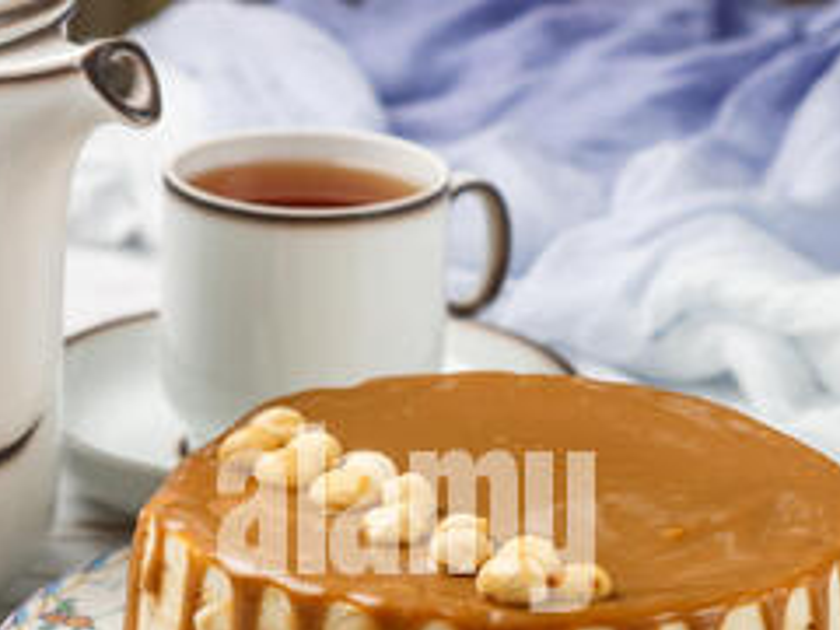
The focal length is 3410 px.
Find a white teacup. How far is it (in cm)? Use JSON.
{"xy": [309, 274], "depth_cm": 91.3}
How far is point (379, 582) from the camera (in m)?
0.758
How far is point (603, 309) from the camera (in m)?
1.064
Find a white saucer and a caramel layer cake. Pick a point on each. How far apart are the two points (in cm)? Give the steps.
White saucer: pixel (148, 425), depth ≈ 98.9 cm
Caramel layer cake: pixel (498, 607), depth ≈ 74.7 cm
Gap across the image ≈ 10.7 cm
Depth gap = 98.9 - 74.7 = 24.2 cm
Total distance = √(gap across the image² + depth gap²) = √(10.7² + 24.2²) = 26.5 cm
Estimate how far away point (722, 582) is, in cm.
76.5
